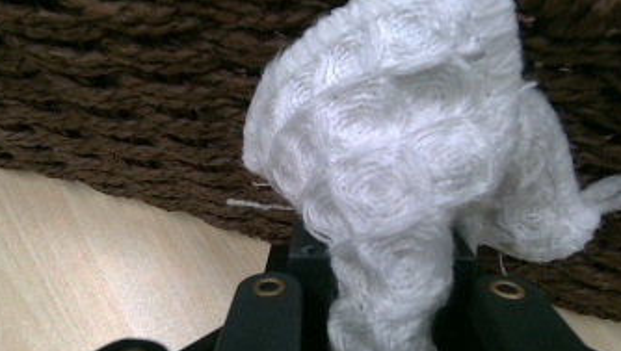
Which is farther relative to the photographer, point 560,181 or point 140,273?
point 140,273

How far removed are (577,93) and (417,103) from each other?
0.026 meters

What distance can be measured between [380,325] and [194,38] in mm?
65

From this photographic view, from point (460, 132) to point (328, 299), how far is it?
0.039 meters

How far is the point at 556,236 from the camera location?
0.075 metres

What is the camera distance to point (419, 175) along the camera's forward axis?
63 mm

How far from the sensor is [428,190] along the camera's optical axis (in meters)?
0.063

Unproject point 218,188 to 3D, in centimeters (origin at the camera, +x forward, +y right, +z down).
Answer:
(13.5, -3.0, 0.4)

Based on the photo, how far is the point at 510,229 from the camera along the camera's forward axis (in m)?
0.075

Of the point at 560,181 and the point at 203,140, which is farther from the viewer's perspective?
the point at 203,140

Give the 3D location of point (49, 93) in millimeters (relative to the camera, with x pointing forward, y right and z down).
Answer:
(116, -73, -23)

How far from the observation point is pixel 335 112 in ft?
0.211

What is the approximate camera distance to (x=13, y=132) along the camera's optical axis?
14.4 centimetres

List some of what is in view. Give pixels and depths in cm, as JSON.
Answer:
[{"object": "brown woven basket", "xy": [116, 82], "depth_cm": 10.2}, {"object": "white cloth", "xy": [404, 184], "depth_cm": 6.4}, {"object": "pale wooden table", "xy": [49, 277], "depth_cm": 16.1}]

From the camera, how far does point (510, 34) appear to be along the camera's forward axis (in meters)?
0.054

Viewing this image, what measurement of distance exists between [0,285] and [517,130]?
189mm

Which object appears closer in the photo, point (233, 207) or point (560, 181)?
point (560, 181)

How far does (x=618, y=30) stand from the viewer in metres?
0.060
